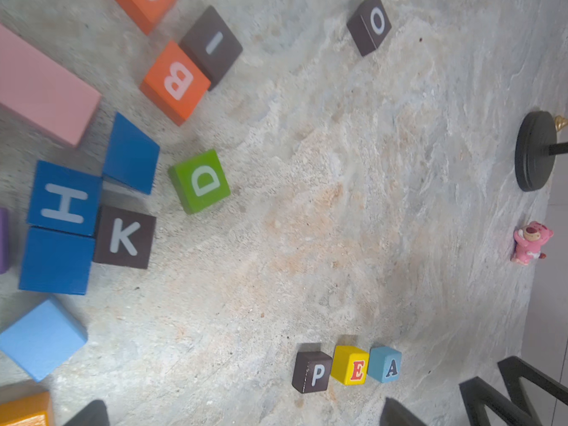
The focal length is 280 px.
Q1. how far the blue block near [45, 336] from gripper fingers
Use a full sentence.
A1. Measured from the fingertips, the blue block near [45, 336] is 4.4in away.

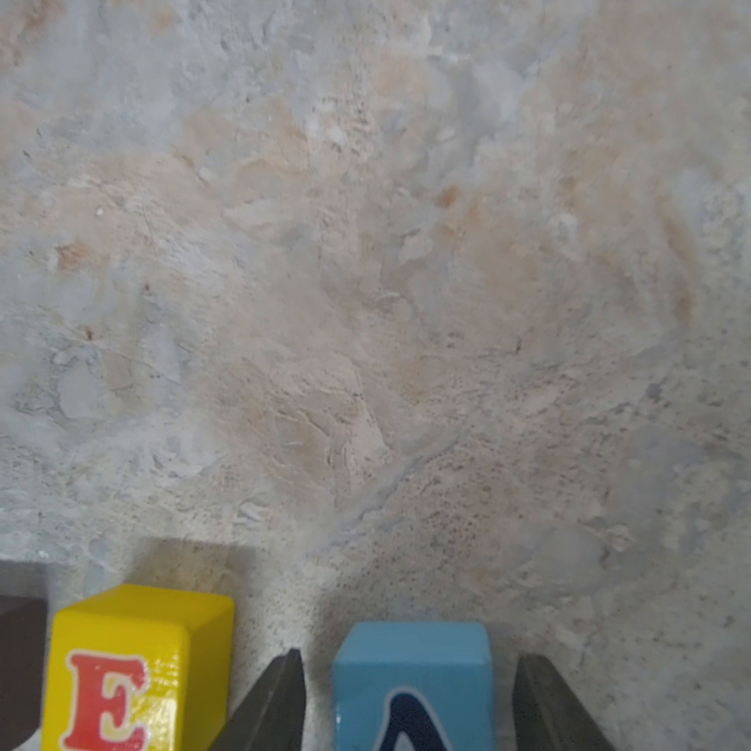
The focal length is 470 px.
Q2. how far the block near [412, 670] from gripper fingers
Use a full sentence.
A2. Measured from the fingertips, the block near [412, 670] is 0.4in away.

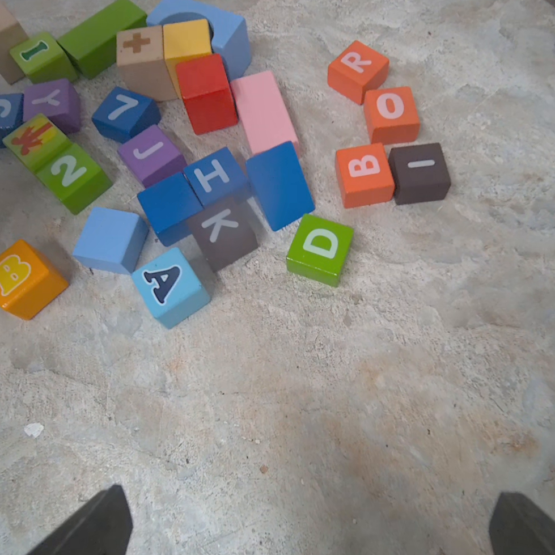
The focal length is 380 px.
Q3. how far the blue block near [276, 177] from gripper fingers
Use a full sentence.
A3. Measured from the fingertips, the blue block near [276, 177] is 6.7in away.

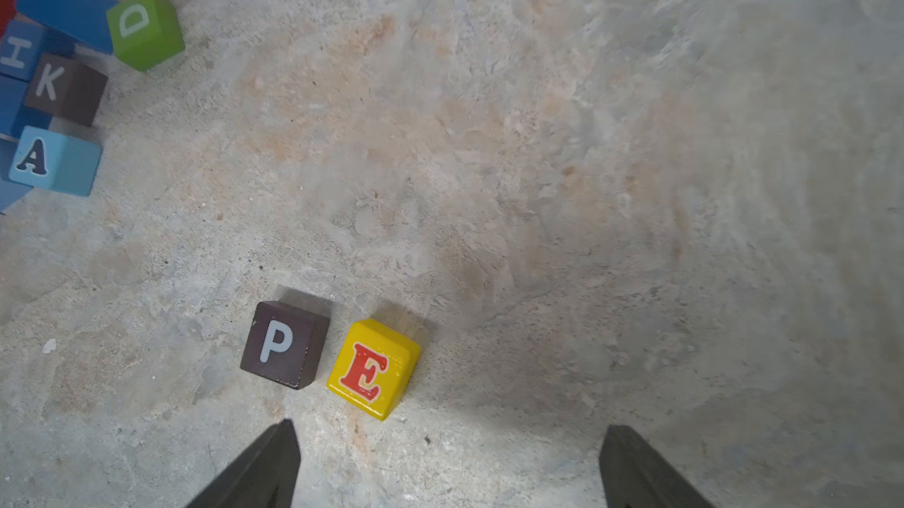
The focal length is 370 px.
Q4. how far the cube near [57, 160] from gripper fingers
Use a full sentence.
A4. Measured from the fingertips, the cube near [57, 160] is 9.8in away.

